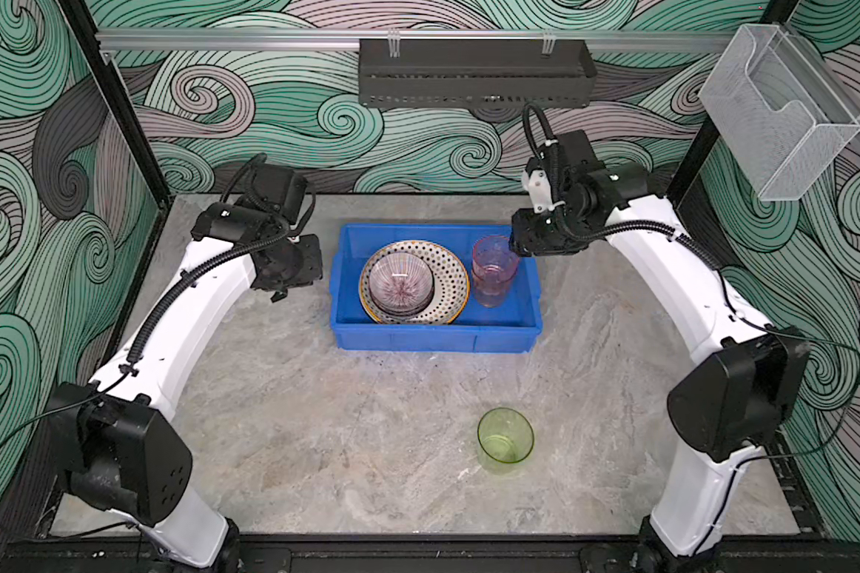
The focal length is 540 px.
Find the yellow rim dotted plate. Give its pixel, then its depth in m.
(451, 275), 1.037 m
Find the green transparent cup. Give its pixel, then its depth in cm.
(506, 436), 87.1 cm
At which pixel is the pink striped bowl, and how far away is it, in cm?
(401, 282), 98.7 cm
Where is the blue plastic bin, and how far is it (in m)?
(354, 324), 1.005 m
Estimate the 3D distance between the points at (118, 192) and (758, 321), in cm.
109.4
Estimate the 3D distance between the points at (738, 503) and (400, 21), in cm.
95.7
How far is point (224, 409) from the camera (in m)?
0.910
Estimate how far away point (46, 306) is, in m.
0.873
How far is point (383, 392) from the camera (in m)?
0.935
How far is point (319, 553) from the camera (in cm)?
77.8
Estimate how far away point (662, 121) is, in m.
1.129
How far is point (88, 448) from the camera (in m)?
0.464
